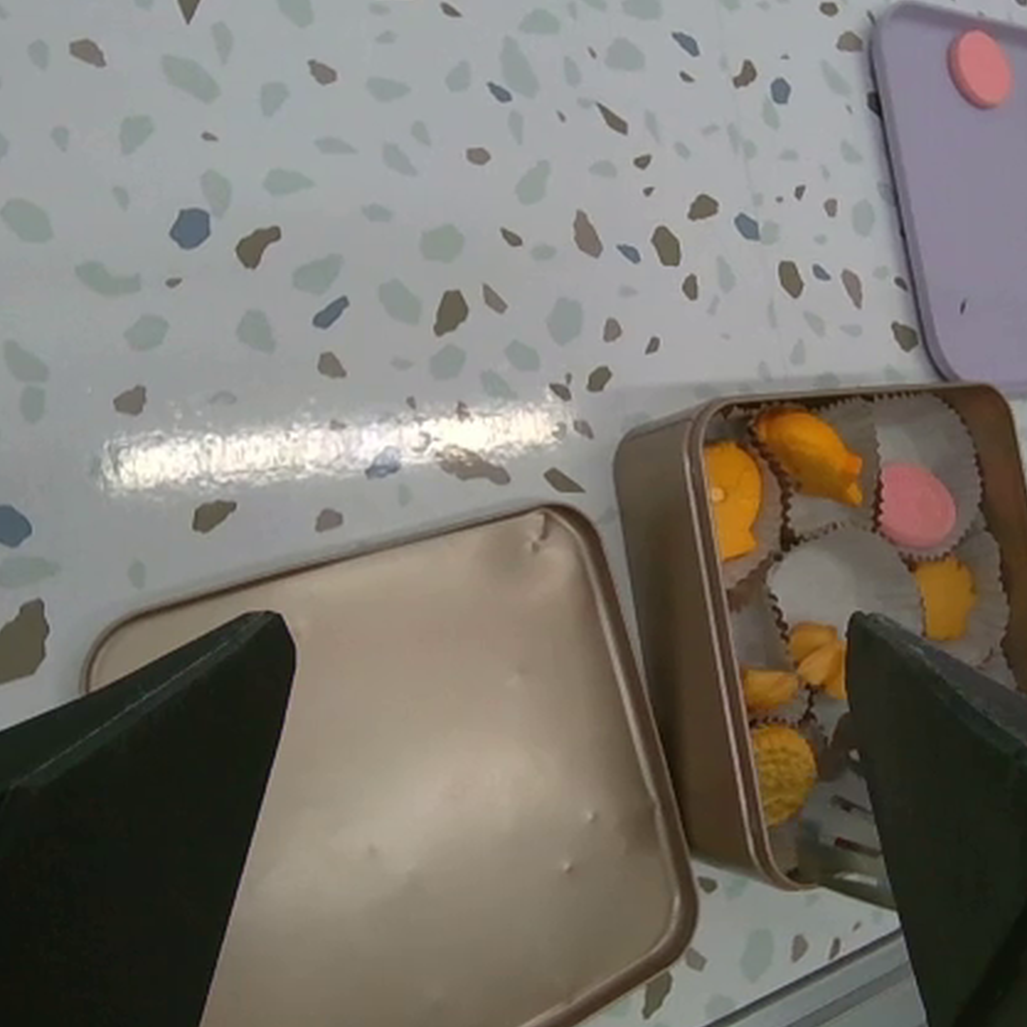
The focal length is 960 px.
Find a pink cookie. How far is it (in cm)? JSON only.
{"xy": [981, 70], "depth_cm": 55.0}
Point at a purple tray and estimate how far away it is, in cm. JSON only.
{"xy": [981, 173], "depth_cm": 54.6}
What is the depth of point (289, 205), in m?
0.345
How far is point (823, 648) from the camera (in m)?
0.403
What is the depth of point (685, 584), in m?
0.359
